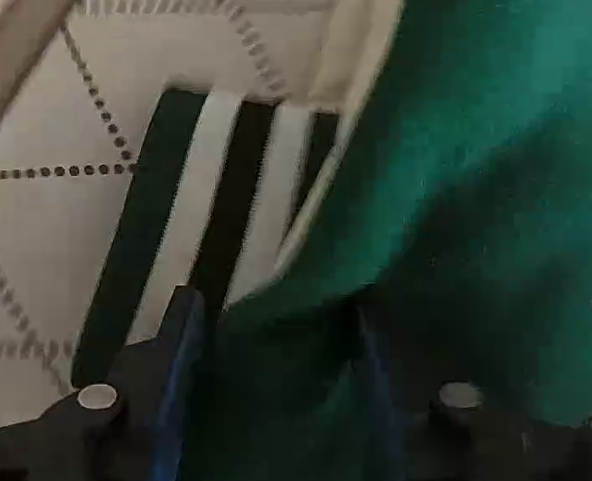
How far away does the spot at pixel (9, 259) sit from the point where this was shot?
(A) 5.9 in
(B) 10.8 in
A
How far away does the spot at pixel (378, 238) sit from the point where this was shot?
(A) 4.3 in
(B) 2.0 in
A
Check: the spot at pixel (338, 236) nearer than 9.4 in to camera?
(A) No
(B) Yes
B
What's the distance from my viewpoint to the spot at pixel (165, 41)?
(A) 6.5 in
(B) 3.8 in
A
I need to know: is the spot at pixel (384, 182) nearer the camera than the spot at pixel (39, 156) is?
(A) Yes
(B) No
A
